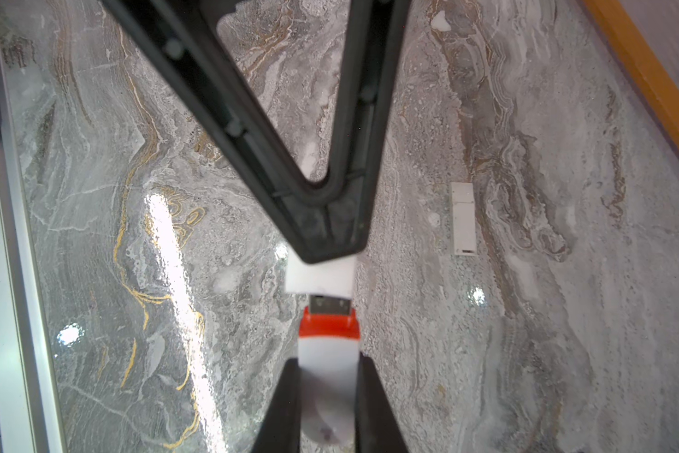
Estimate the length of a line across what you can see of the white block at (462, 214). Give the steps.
Physical span ~ 5.4 cm
Opposite edges: (462, 183), (464, 255)
Apparent span = sqrt((464 - 462)**2 + (255 - 183)**2) = 72 px
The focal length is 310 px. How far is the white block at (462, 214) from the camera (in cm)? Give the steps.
Depth = focal length * physical span / apparent span = 310 * 5.4 / 72 = 23.2 cm
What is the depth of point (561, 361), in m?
0.235
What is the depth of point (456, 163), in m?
0.265
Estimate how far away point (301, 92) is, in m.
0.276
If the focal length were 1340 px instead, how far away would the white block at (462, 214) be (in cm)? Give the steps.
Depth = focal length * physical span / apparent span = 1340 * 5.4 / 72 = 100.5 cm
